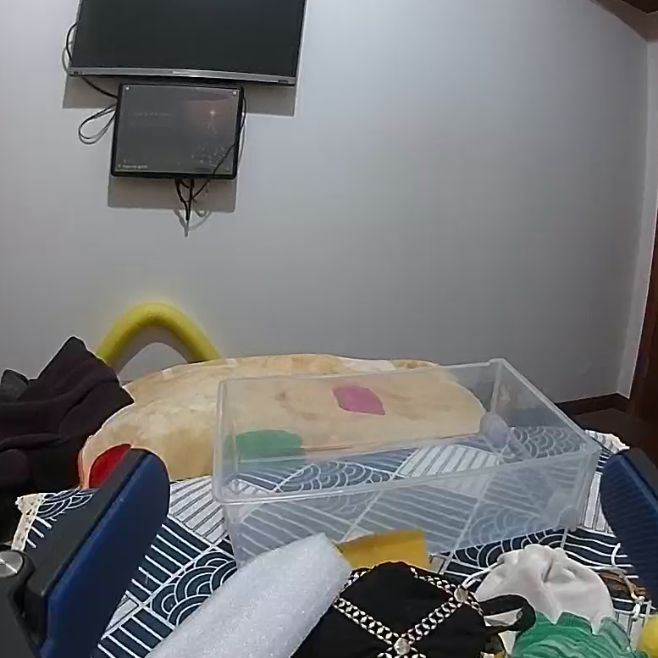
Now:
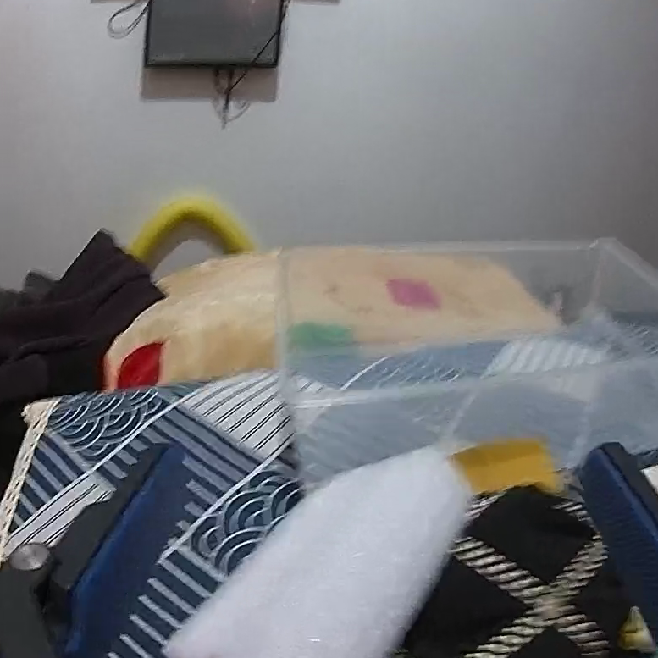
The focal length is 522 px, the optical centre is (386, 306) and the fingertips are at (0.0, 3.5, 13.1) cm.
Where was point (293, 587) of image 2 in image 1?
[220, 625]
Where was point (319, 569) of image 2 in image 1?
[238, 614]
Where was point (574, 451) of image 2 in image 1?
[461, 537]
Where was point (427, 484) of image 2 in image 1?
[317, 560]
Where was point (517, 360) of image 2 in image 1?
[421, 464]
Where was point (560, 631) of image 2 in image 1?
out of view
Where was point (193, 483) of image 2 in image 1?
[155, 559]
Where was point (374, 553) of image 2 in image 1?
[275, 604]
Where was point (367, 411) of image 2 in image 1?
[291, 509]
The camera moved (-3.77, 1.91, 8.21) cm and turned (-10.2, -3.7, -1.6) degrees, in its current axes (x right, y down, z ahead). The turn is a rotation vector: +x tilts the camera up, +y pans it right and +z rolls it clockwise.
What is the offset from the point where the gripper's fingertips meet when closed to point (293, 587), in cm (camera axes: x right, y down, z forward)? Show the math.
Same point in image 1: (220, 625)
Lens distortion: too large to triangulate
Depth by eye ≈ 14.2 cm
Right of the camera ≈ -2.9 cm
Down from the camera ≈ 8.7 cm
Offset = (right, down, depth) - fingertips = (-2.9, 8.7, 14.2) - (0.0, 3.5, 13.1) = (-2.9, 5.2, 1.1) cm
Would closing now pinch that exact spot? no
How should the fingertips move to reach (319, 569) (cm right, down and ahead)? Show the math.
Same point in image 1: (238, 614)
Lens distortion: too large to triangulate
Depth by eye ≈ 14.7 cm
Right of the camera ≈ -2.1 cm
Down from the camera ≈ 8.2 cm
Offset = (right, down, depth) - fingertips = (-2.1, 8.2, 14.7) - (0.0, 3.5, 13.1) = (-2.1, 4.7, 1.6) cm
Would closing now pinch that exact spot? no
